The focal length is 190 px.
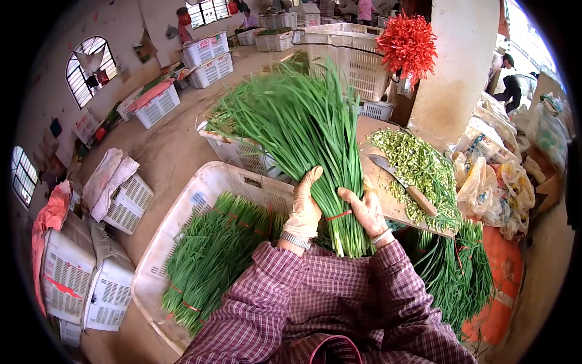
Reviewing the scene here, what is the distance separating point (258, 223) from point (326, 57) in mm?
824

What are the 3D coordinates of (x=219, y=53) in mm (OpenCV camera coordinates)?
(-1084, -1836, 1999)

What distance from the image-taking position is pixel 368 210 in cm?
32.6

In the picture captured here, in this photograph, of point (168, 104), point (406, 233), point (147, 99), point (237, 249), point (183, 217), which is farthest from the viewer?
point (168, 104)

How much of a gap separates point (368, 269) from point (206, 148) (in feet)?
4.61

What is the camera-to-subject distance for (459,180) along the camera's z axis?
2.667 feet

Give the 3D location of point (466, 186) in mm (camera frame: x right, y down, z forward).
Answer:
(944, 18, 708)

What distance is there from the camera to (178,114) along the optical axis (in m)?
1.81

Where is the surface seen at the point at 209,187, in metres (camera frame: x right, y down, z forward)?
(-0.372, 0.019, 0.742)

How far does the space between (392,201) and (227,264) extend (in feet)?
1.82

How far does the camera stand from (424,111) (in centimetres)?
60.4

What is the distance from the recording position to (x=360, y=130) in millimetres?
671

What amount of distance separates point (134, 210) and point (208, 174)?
31.22 inches

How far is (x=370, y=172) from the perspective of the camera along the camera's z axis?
0.55 metres

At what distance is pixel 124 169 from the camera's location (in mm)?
756

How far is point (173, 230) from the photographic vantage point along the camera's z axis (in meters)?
0.60

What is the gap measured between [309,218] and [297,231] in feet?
0.11

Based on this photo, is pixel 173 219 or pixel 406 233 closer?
pixel 173 219

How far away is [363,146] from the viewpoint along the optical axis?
0.62 meters

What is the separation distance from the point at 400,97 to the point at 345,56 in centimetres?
40.1

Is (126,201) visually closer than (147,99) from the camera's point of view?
Yes

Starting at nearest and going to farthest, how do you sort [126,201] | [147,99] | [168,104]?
[126,201] < [147,99] < [168,104]

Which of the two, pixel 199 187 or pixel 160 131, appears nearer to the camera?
pixel 199 187
